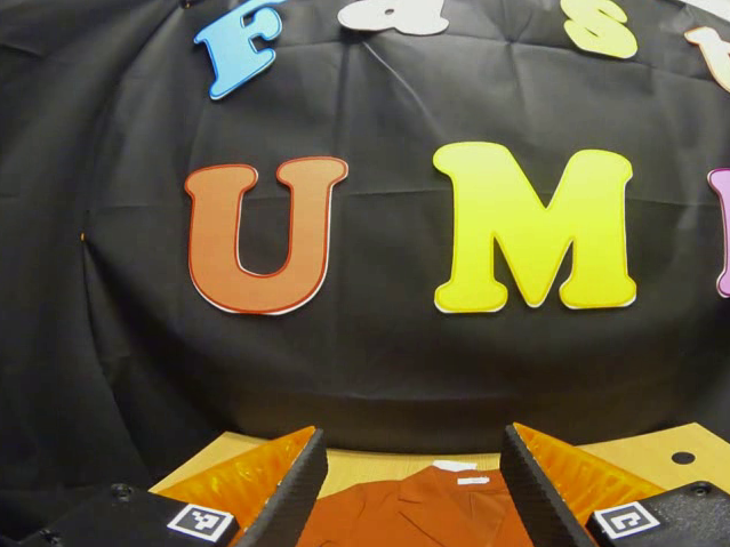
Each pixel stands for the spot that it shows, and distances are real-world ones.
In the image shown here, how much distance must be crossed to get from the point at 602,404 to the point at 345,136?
0.668 metres

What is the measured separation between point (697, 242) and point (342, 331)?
0.615m

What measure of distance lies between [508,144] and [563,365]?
394 millimetres

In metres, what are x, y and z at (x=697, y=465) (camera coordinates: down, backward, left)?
(0.361, -0.321, -0.523)

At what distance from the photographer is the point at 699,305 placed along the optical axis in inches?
16.52

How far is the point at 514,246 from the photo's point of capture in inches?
18.81

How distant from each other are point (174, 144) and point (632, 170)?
2.696 ft

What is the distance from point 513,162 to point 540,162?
44mm

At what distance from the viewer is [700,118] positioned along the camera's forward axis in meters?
0.398

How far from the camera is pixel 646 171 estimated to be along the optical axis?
0.440 metres

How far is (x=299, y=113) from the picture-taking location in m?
0.572

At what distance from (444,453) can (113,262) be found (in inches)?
28.85

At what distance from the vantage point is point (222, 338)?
0.575 meters

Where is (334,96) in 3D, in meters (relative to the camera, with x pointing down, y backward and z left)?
(-0.345, -0.563, 0.064)

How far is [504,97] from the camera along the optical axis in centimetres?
49.3

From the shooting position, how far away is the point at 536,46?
0.491 m

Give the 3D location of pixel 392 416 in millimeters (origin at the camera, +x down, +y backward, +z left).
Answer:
(259, -543, -38)

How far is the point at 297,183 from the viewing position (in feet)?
1.841
